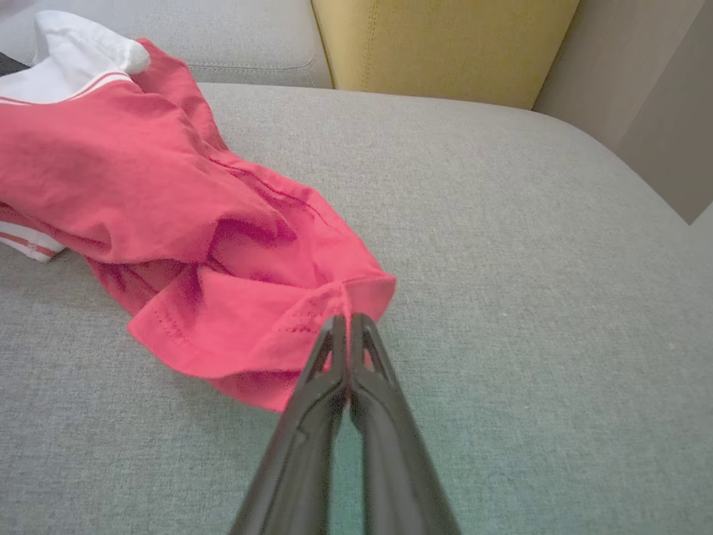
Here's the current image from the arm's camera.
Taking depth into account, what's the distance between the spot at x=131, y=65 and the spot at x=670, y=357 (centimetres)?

34.9cm

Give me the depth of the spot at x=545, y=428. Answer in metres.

0.172m

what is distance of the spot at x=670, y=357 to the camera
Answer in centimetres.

21.0cm

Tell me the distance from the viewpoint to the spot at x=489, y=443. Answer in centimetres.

16.4cm

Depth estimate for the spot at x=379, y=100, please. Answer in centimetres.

40.2cm

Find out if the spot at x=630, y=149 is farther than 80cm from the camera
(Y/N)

N

